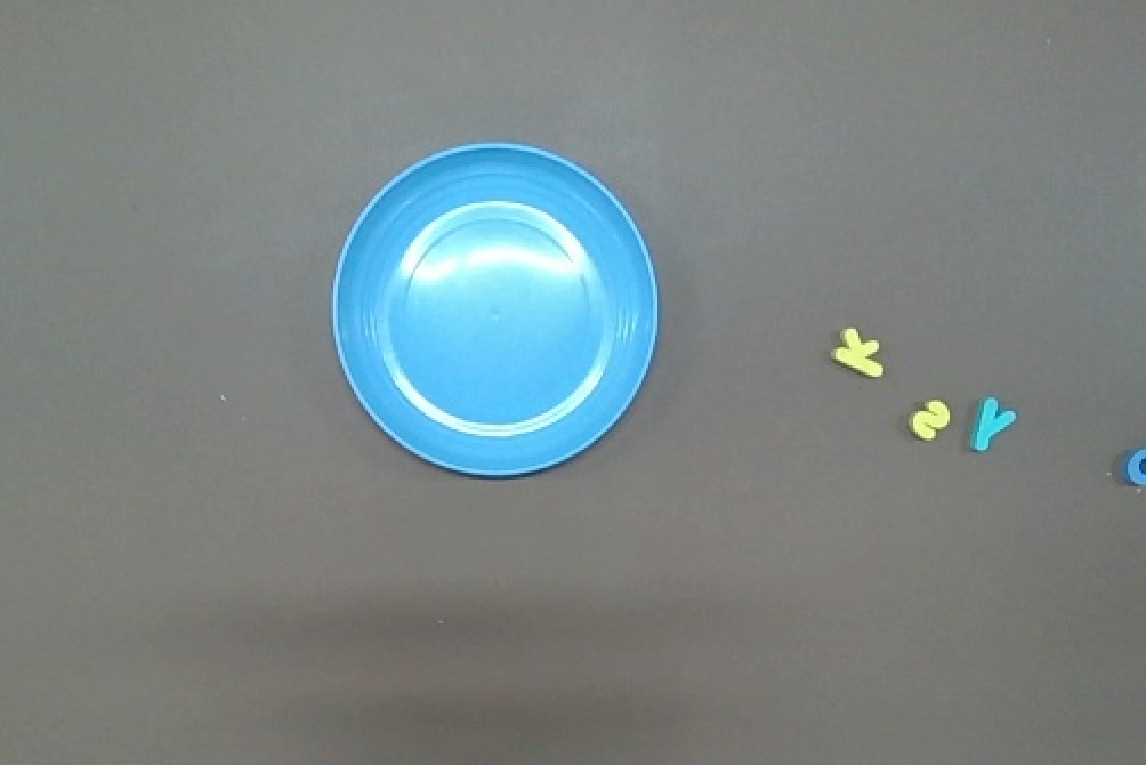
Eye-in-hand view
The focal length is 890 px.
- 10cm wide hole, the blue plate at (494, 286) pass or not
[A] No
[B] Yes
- A
